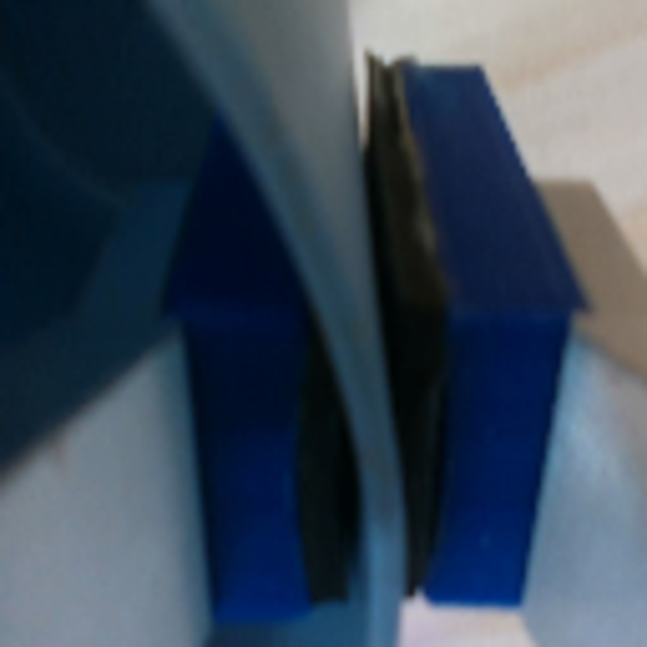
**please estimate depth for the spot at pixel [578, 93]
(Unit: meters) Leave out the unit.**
0.148

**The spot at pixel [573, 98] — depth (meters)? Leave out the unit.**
0.148

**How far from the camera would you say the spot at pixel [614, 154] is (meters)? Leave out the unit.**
0.155

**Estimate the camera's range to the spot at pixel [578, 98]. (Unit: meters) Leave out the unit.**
0.149

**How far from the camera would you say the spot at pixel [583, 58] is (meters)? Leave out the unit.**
0.144

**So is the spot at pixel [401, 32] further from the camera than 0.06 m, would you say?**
yes

